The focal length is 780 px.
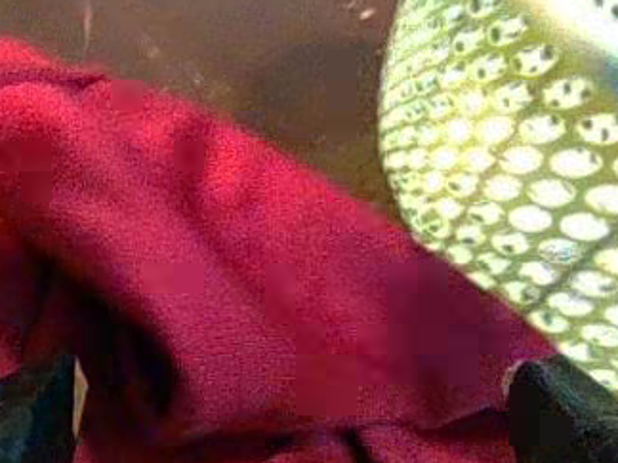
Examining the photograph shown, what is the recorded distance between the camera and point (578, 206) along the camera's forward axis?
0.581 feet

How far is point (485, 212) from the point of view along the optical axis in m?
0.197

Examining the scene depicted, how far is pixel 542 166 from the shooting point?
17.9cm

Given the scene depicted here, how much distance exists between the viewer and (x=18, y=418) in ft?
0.264
